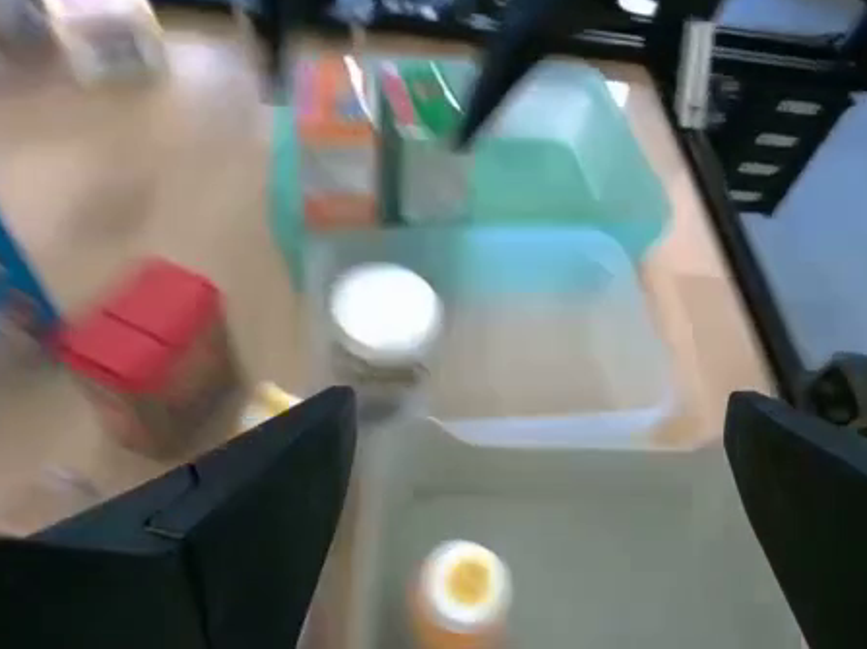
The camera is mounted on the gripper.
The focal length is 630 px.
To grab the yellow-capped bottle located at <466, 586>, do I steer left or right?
My answer: left.
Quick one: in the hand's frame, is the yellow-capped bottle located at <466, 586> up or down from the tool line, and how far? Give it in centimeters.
Just 10.8 cm down.
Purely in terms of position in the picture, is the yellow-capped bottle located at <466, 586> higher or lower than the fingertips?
The yellow-capped bottle located at <466, 586> is lower in the picture.
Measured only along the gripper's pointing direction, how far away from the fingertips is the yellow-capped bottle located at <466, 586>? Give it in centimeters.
It's 7.3 cm.
